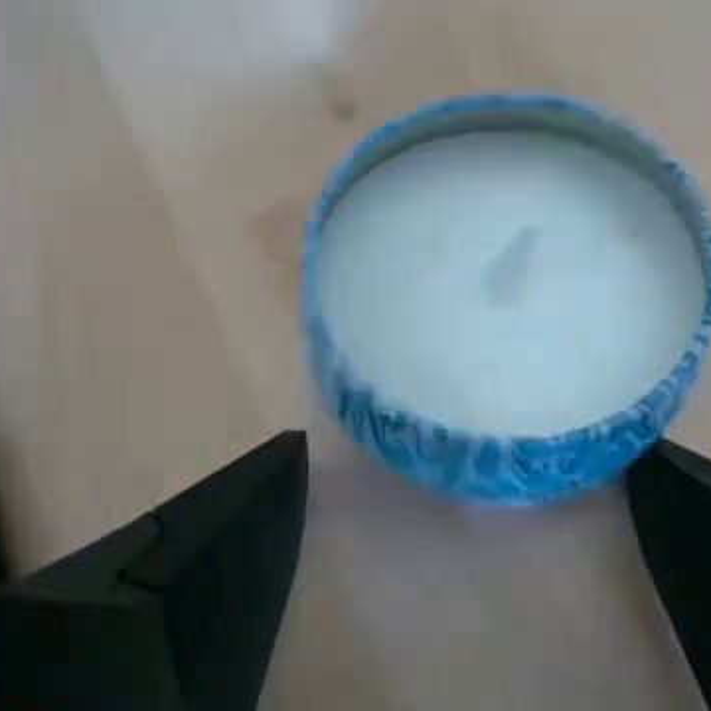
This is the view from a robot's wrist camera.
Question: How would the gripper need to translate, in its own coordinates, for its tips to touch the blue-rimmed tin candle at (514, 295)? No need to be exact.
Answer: Right: 0cm, then up: 3cm, then back: 0cm.

